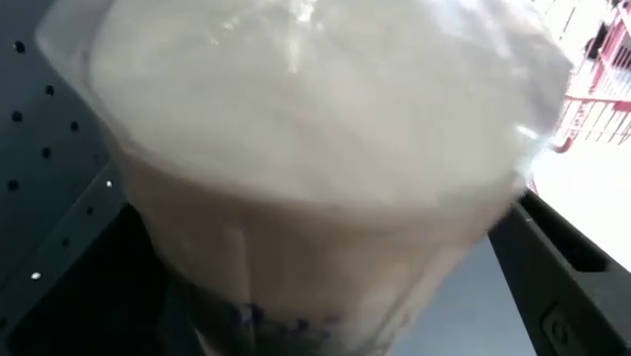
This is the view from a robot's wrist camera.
Work out how far the point at (1, 136) is from the camera's viewpoint. Roughly is fine. -> 17 cm.
Under 49 cm from the camera, the point at (90, 170)? Reply YES or NO. -> YES.
Along the viewing direction, how far away is the point at (10, 30)? Roughly is fine. -> 17 cm.
